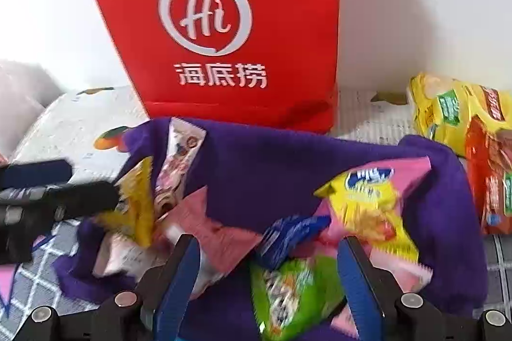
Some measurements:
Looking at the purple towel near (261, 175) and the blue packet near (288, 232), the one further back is the purple towel.
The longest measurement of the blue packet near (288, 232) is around 56 mm.
